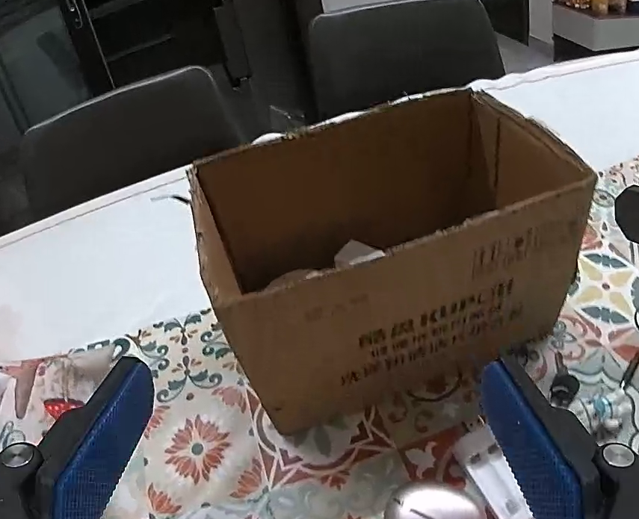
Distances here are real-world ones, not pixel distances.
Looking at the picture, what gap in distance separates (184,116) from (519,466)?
0.676 m

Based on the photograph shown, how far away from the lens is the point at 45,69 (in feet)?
4.015

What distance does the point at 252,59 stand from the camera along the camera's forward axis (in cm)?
155.1

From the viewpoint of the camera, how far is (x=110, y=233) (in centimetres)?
54.6

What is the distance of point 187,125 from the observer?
0.663 metres

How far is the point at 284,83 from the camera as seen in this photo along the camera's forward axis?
163.6 centimetres

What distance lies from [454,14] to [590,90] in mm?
312

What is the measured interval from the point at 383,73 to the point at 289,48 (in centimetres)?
89.2

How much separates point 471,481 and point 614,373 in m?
0.141

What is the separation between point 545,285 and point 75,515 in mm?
288

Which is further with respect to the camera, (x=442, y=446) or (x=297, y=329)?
(x=442, y=446)

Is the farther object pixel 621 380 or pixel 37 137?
pixel 37 137

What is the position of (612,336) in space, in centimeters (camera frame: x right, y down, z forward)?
(23.5, 6.4, 31.2)

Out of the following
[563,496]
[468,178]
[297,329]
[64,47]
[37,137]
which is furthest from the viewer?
[64,47]

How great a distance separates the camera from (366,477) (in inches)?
11.05

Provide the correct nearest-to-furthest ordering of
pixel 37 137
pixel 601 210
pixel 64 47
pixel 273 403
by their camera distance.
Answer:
pixel 273 403 < pixel 601 210 < pixel 37 137 < pixel 64 47

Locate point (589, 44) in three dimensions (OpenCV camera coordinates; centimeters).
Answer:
(153.4, -119.7, 206.4)

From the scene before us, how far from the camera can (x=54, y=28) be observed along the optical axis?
1.147 meters

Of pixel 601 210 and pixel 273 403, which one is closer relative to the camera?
pixel 273 403

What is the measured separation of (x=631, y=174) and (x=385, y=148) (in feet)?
1.105

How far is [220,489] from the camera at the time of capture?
0.941 ft

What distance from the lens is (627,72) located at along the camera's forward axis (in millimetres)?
642

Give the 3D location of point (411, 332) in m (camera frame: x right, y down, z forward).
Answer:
(0.053, 0.043, 0.262)
